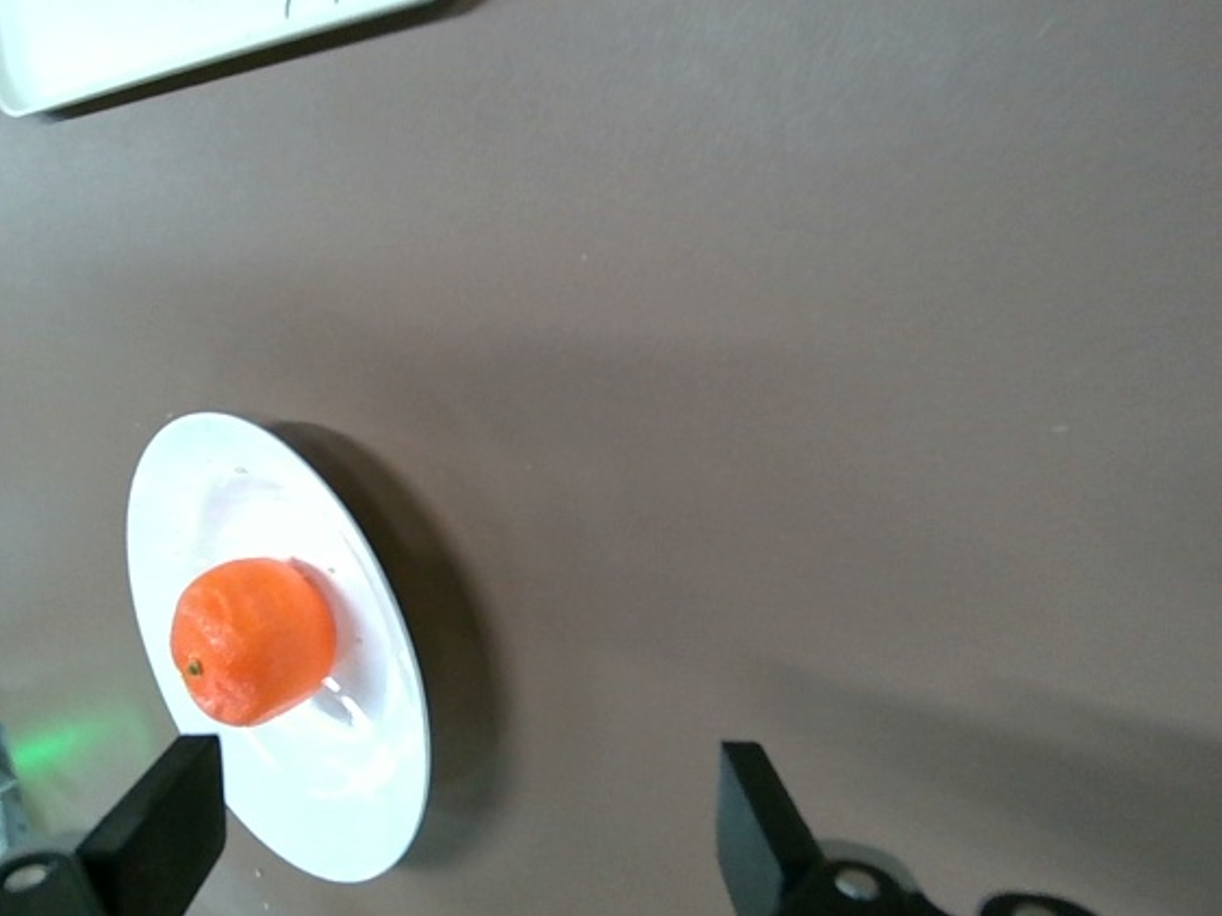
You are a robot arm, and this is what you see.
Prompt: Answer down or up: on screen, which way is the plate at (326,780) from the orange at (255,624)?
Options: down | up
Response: down

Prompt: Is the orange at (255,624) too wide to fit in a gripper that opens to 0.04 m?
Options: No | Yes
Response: Yes

